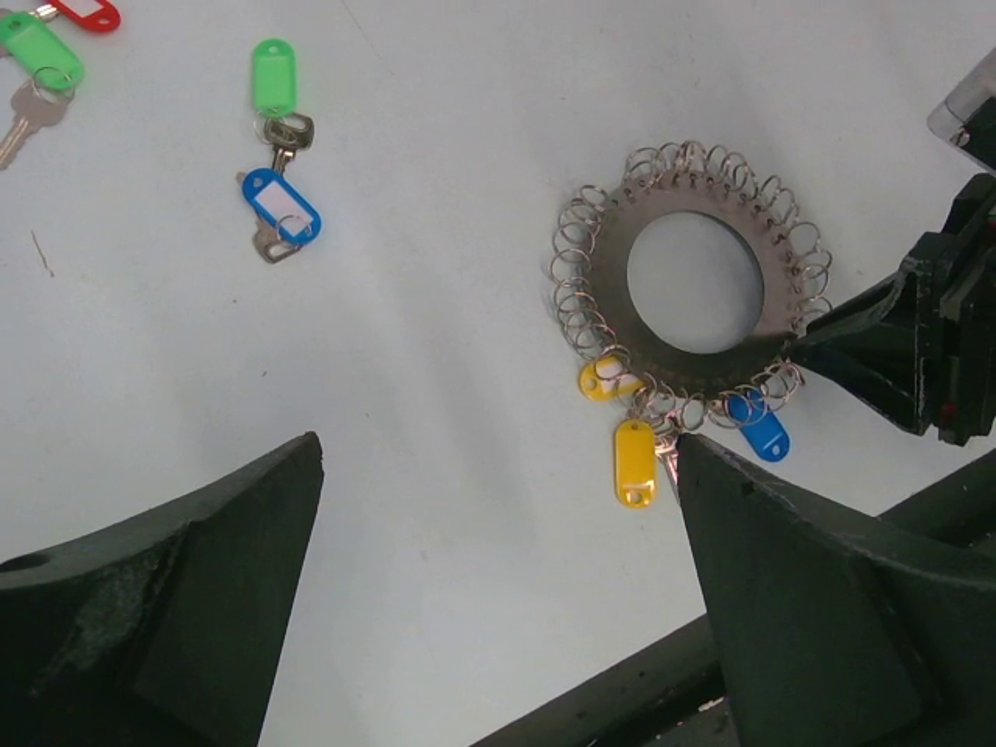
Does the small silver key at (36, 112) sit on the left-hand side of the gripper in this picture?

Yep

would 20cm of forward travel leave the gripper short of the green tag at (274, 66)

Yep

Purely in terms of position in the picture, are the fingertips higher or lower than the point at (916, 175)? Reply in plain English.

In the picture, the fingertips appear lower than the point at (916, 175).

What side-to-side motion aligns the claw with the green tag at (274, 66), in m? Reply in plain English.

The arm's lateral step to align the jaws with the green tag at (274, 66) is 0.122m to the left.

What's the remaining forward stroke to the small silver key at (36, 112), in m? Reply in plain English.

Looking down the gripper's axis, the fingertips are behind the small silver key at (36, 112) by 0.221m.

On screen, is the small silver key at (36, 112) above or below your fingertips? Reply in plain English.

The small silver key at (36, 112) appears above the fingertips in the frame.

